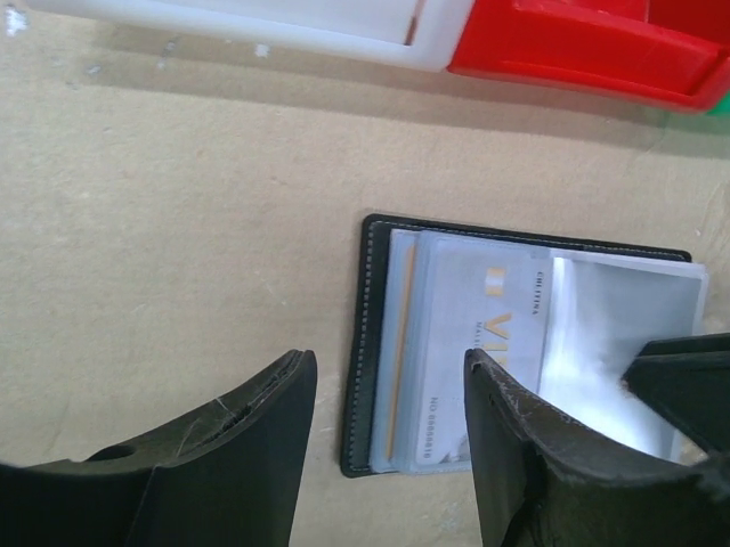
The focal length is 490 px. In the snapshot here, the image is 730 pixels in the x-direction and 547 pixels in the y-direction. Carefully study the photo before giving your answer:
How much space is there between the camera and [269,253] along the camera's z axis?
18.4 cm

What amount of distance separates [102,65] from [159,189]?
1.64 inches

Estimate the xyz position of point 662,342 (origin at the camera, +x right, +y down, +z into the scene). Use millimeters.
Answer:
(116, 27, 180)

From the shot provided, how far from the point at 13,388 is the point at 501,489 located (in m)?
0.159

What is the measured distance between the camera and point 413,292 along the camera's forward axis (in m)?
0.186

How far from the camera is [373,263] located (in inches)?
7.32

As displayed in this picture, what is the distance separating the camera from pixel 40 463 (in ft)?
0.564

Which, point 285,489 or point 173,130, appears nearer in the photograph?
point 285,489

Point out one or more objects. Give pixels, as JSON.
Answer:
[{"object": "clear sleeve", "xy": [618, 308]}]

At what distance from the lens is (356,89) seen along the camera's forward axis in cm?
18.6

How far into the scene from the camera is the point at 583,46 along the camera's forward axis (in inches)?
6.37

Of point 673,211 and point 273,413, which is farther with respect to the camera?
point 673,211

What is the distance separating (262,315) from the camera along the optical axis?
185mm

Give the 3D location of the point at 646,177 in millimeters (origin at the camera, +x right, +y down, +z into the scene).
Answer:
(136, -47, 224)

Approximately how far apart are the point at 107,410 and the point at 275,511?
9.9cm

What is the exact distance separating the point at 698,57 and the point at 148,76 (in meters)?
0.196

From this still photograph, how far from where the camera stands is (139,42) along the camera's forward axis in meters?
0.167
